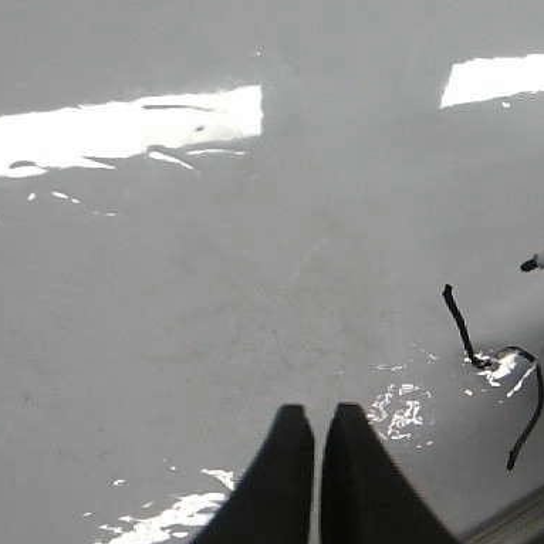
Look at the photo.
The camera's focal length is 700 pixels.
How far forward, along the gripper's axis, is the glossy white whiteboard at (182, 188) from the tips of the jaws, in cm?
Along the tool axis, the glossy white whiteboard at (182, 188) sits beyond the tool tip by 18.8 cm.
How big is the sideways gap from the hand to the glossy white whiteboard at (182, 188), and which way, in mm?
For the fingers to line up with the glossy white whiteboard at (182, 188), the hand should shift 56 mm left.
